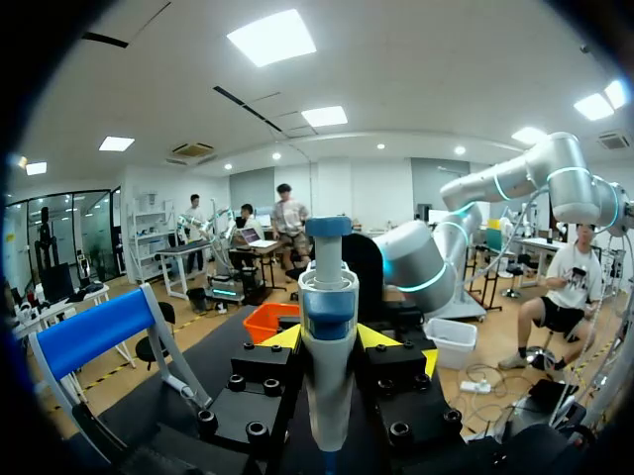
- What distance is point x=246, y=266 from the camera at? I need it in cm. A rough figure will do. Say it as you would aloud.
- three hundred twenty centimetres
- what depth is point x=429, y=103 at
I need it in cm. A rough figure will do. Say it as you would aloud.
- two hundred eleven centimetres
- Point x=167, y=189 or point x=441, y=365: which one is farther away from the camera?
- point x=167, y=189
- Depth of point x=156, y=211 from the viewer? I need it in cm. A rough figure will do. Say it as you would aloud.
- three hundred forty-two centimetres
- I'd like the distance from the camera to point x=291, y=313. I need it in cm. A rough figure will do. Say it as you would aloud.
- sixty-three centimetres
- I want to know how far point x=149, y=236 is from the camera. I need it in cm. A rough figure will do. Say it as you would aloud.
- three hundred nineteen centimetres
